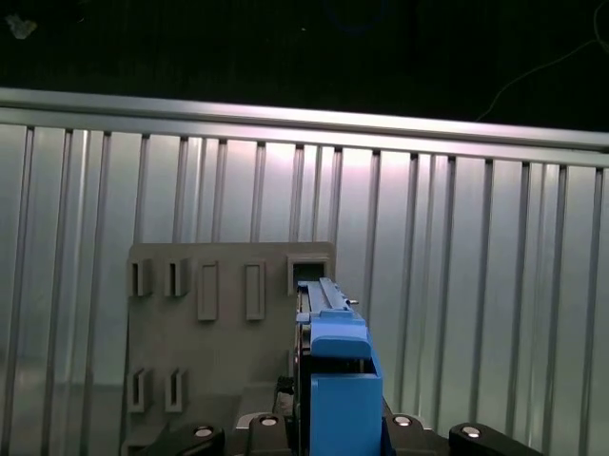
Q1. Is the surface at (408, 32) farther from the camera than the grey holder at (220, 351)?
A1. Yes.

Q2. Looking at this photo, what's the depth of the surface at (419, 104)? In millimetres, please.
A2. The depth is 1212 mm.

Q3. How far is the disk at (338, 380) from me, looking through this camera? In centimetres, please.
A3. I'd say 10.5 cm.

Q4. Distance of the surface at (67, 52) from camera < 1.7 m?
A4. Yes.

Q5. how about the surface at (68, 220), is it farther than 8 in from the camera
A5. Yes.

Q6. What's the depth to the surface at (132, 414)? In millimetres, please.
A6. Looks like 373 mm.

